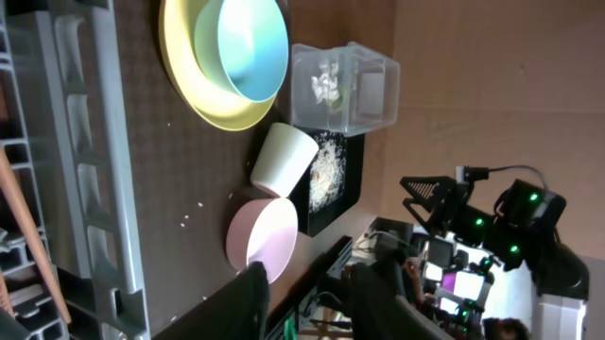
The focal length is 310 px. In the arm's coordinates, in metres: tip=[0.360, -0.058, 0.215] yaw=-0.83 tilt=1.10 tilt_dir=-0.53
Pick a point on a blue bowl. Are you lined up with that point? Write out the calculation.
Blue bowl: pixel (240, 34)
Spot straight below the gripper: (12, 190)
Error right in the image ≈ 0.213 m
Error up in the image ≈ 0.135 m
Image right, in the arm's axes = (cos(yaw), sin(yaw)) = (cos(-0.83), sin(-0.83)) = (0.675, -0.738)
Image up, in the arm's axes = (-sin(yaw), cos(yaw)) = (0.738, 0.675)
Move = error right × image right + error up × image up = 0.213 × (0.675, -0.738) + 0.135 × (0.738, 0.675) = (0.243, -0.066) m
New position = tip + move = (0.360, -0.058) + (0.243, -0.066) = (0.603, -0.124) m
Length of the move = √(0.243² + (-0.066)²) = 0.252 m
Lined up (within 0.02 m)? 0.252 ≥ 0.02, so no
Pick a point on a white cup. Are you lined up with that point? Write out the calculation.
White cup: pixel (290, 147)
Spot straight below the gripper: (12, 190)
Error right in the image ≈ 0.273 m
Error up in the image ≈ 0.002 m
Image right, in the arm's axes = (cos(yaw), sin(yaw)) = (cos(-0.83), sin(-0.83)) = (0.675, -0.738)
Image up, in the arm's axes = (-sin(yaw), cos(yaw)) = (0.738, 0.675)
Move = error right × image right + error up × image up = 0.273 × (0.675, -0.738) + 0.002 × (0.738, 0.675) = (0.186, -0.200) m
New position = tip + move = (0.360, -0.058) + (0.186, -0.200) = (0.546, -0.258) m
Length of the move = √(0.186² + (-0.200)²) = 0.273 m
Lined up (within 0.02 m)? 0.273 ≥ 0.02, so no
